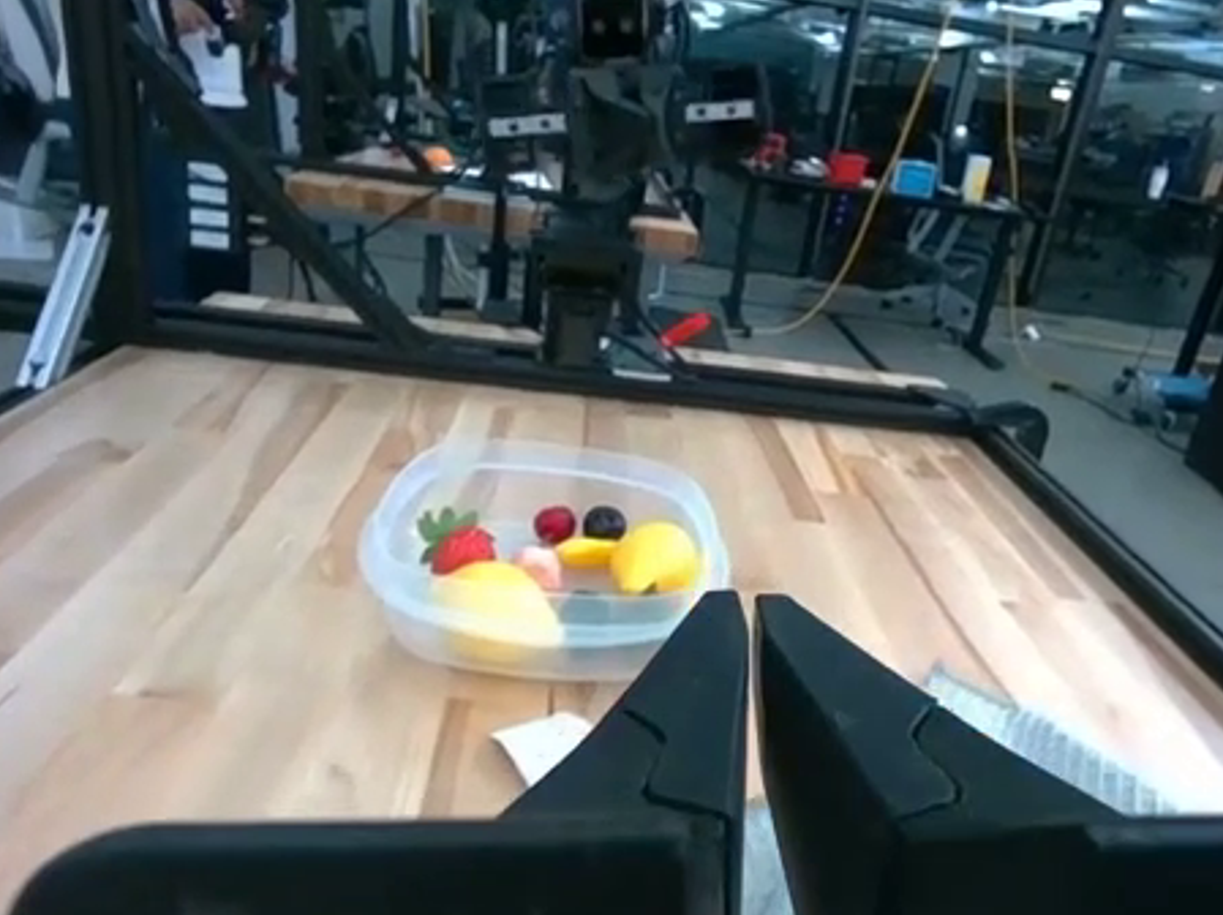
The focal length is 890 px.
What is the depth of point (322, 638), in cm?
40.8
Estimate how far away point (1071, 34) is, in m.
4.12
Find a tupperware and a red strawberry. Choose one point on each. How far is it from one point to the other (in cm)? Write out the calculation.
Tupperware: pixel (505, 480), depth ≈ 51.2 cm
Red strawberry: pixel (554, 524), depth ≈ 51.0 cm
Gap in the image plane ≈ 3.8 cm
Depth gap = 51.2 − 51.0 = 0.2 cm
Total distance = √(gap in the image plane² + depth gap²) = √(3.8² + 0.2²) = 3.8 cm
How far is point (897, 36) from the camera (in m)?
4.07
